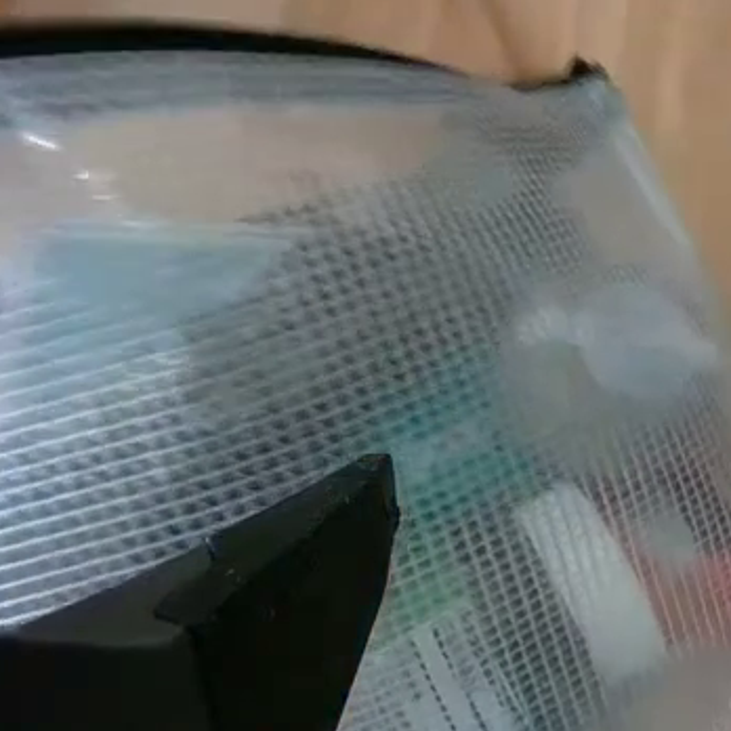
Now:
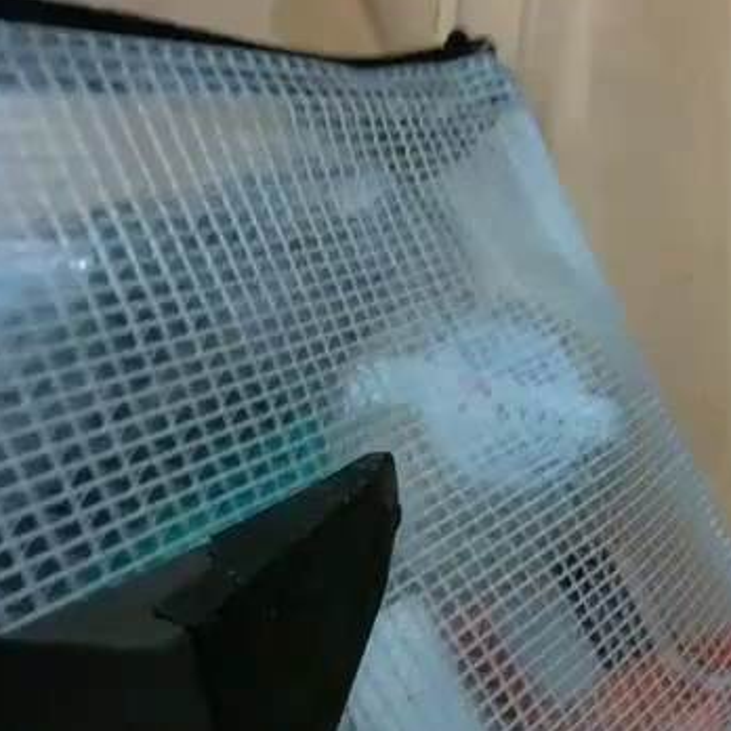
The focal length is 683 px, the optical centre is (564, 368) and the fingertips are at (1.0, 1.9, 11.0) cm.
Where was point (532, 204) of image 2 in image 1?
[643, 194]
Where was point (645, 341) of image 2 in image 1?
out of view
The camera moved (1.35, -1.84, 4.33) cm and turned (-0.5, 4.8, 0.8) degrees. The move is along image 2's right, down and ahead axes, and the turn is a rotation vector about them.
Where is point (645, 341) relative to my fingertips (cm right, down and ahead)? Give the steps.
In image 1: out of view, so can't triangulate
Depth by eye ≈ 18.5 cm
Right of the camera = (x - centre x) × depth / focal length = (645 - 564) × 18.5 / 683 = 2.2 cm
Down from the camera = (y - centre y) × depth / focal length = (341 - 368) × 18.5 / 683 = -0.7 cm
Offset = (right, down, depth) - fingertips = (2.2, -0.7, 18.5) - (1.0, 1.9, 11.0) = (1.2, -2.6, 7.5) cm
If I closed now, would that point be between the fingertips? no
